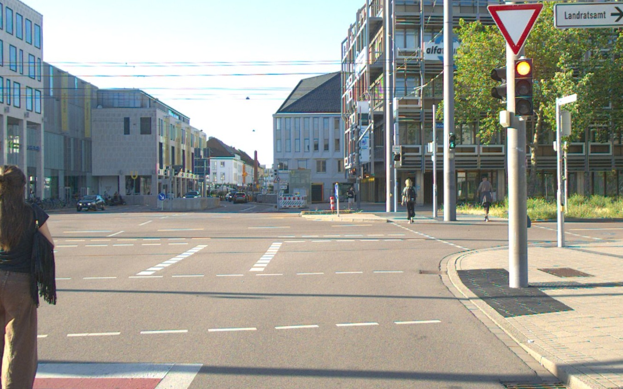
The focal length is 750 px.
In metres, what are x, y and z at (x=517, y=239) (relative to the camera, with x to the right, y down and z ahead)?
(5.77, 1.22, 20.80)

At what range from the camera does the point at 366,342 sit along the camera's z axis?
7420 mm

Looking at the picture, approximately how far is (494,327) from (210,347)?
3.09m

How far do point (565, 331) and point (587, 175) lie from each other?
67555 mm

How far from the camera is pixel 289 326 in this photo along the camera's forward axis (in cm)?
824

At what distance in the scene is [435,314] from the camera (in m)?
8.92

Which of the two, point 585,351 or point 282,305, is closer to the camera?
point 585,351

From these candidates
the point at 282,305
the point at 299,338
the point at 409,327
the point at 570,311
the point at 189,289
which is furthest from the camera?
the point at 189,289

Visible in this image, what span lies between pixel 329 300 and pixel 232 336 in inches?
100

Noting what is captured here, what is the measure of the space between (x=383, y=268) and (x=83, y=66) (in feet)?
78.3

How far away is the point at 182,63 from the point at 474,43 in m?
28.6

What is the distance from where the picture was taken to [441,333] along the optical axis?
25.8ft

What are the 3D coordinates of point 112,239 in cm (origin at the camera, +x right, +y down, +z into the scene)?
(-568, 123, 2194)

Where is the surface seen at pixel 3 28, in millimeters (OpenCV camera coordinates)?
(-30901, -15988, 77651)

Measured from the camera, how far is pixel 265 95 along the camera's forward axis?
37.0 metres

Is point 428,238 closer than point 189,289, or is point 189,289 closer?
point 189,289

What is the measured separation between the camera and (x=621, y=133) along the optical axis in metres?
69.9

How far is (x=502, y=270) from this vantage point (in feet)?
43.6

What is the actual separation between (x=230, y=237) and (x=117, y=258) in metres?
6.41

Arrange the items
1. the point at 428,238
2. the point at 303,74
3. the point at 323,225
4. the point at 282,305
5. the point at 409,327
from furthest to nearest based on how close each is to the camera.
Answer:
1. the point at 303,74
2. the point at 323,225
3. the point at 428,238
4. the point at 282,305
5. the point at 409,327

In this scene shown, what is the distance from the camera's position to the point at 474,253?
54.7ft

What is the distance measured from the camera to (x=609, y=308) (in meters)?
8.83
